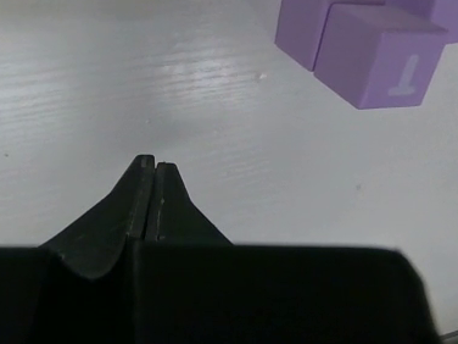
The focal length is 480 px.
Tell me if the small light purple wooden cube at (378,59) would slide into a 51 mm opening without touching the sides.
yes
